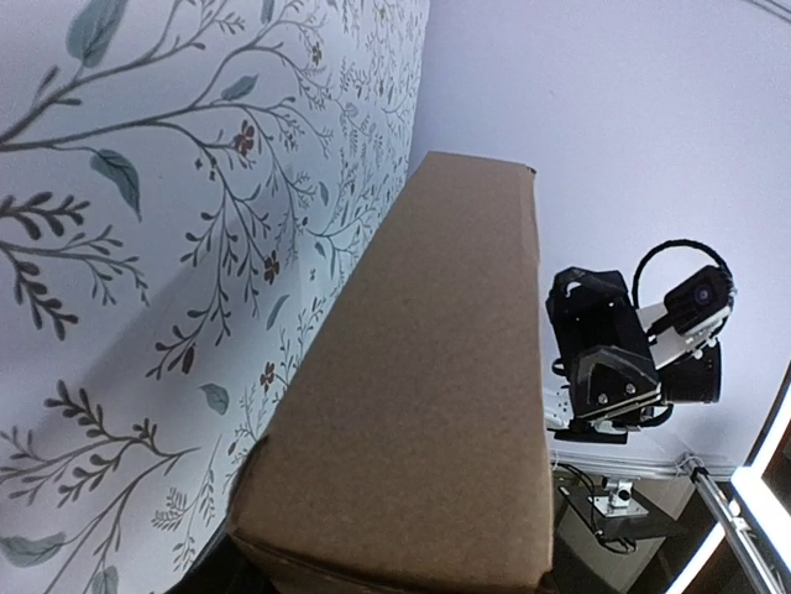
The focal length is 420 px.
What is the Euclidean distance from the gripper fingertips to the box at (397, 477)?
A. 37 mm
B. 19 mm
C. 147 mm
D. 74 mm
A.

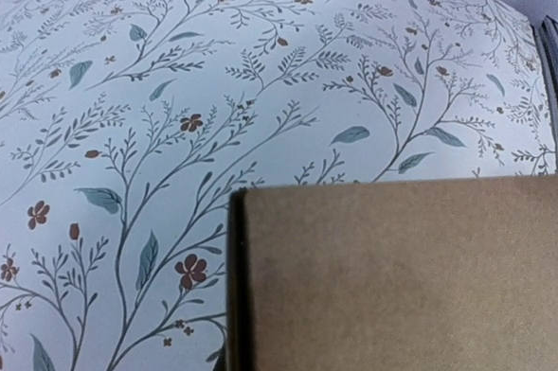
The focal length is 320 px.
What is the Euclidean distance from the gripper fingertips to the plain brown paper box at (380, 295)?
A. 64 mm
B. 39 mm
A.

